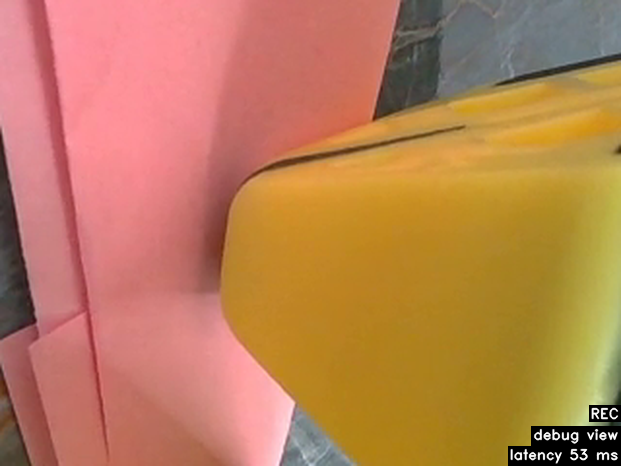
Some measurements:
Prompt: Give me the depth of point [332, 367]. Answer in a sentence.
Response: From the viewpoint of this photo, point [332, 367] is 6.6 centimetres away.

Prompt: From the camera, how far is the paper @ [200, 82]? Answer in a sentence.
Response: Measured from the camera, the paper @ [200, 82] is 7.1 centimetres away.

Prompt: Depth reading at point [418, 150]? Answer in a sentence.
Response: The camera is separated from point [418, 150] by 6.6 centimetres.

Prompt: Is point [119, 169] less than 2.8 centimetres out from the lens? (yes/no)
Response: no

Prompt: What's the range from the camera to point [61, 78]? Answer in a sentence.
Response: The distance between the lens and point [61, 78] is 6.1 centimetres.

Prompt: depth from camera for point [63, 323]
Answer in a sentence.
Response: The picture puts point [63, 323] at a depth of 6.7 centimetres.

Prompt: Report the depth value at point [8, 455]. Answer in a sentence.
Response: The range from the camera to point [8, 455] is 6.7 centimetres.

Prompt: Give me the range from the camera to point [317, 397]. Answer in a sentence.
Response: Seen from the camera, point [317, 397] lies at a depth of 6.7 centimetres.

